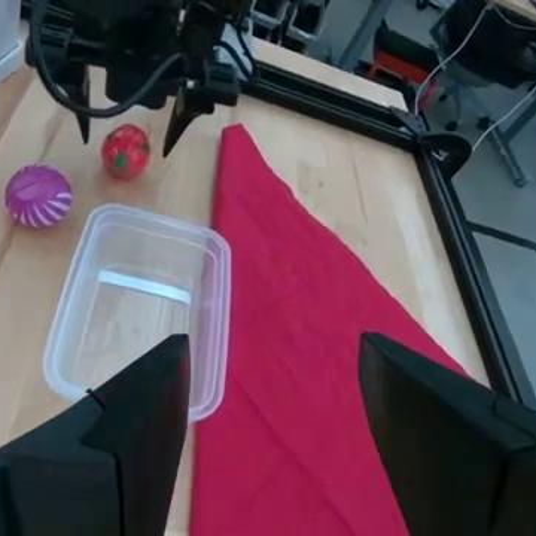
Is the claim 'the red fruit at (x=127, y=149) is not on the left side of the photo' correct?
No.
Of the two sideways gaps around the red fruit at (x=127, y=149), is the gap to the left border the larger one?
No.
